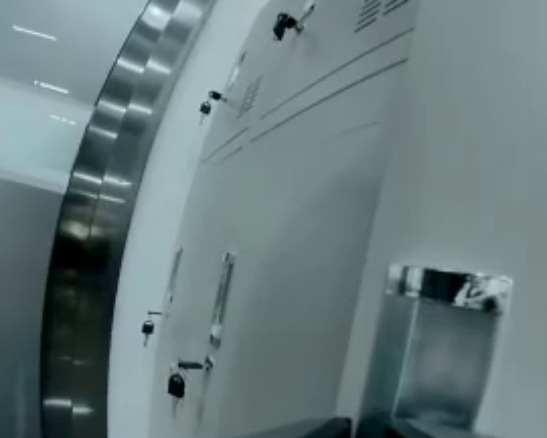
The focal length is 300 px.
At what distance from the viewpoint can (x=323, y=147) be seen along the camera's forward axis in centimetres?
24.4

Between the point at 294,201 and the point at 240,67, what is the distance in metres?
0.516

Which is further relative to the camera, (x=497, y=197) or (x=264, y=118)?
(x=264, y=118)

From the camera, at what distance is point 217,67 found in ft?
2.431

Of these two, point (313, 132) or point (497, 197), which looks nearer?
point (497, 197)

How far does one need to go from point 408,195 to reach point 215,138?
1.694ft

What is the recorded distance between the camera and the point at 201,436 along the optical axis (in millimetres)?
324

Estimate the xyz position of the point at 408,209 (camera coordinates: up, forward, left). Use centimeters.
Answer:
(0.6, 14.4, -6.7)

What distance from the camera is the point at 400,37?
0.200 m

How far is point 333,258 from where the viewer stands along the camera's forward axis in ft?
0.626

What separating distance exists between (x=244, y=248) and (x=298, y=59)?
23.4 cm

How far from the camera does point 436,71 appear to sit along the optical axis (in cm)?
15.7

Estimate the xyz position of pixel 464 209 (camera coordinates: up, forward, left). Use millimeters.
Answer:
(6, 122, -86)

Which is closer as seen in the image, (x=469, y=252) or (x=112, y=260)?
(x=469, y=252)

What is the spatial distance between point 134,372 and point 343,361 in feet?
2.059

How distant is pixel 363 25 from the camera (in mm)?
255

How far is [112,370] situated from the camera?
60.7 centimetres

